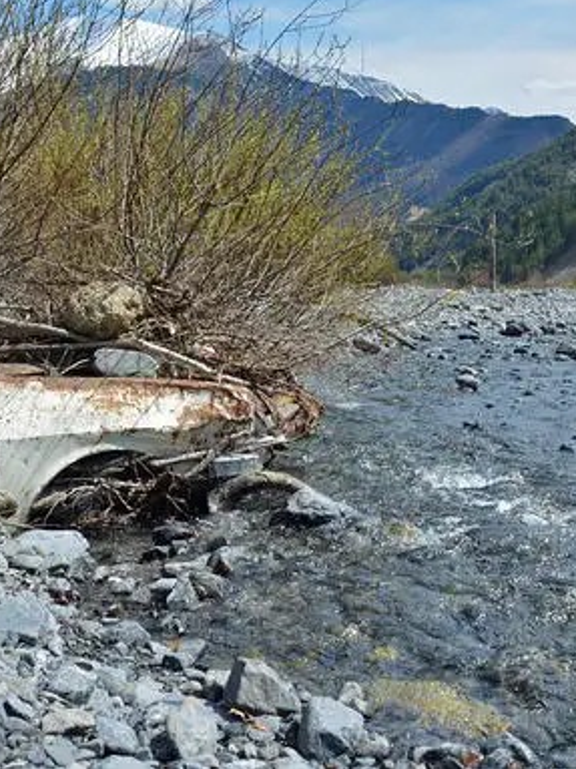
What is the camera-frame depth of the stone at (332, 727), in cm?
357.6
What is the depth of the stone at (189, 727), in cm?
330.7
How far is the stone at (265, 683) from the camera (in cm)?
379.5
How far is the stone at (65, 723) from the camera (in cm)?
325.6
